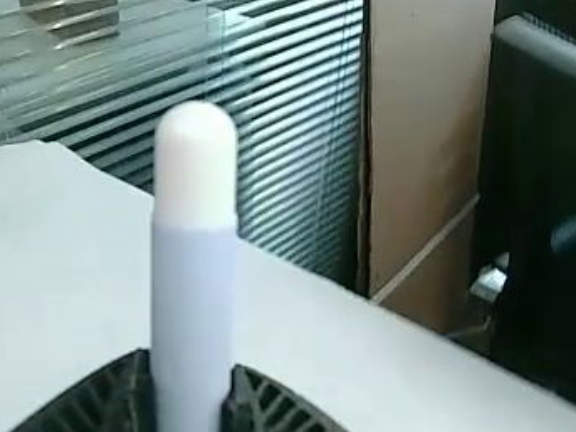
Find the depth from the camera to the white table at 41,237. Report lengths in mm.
roughly 625 mm

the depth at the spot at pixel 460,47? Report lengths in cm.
roughly 128.5 cm

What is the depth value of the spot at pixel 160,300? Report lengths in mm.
roughly 127 mm

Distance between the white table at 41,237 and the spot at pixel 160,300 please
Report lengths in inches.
roughly 20.9 in

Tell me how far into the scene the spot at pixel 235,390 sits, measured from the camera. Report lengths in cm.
roughly 13.1 cm

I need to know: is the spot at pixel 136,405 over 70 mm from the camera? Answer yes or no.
yes

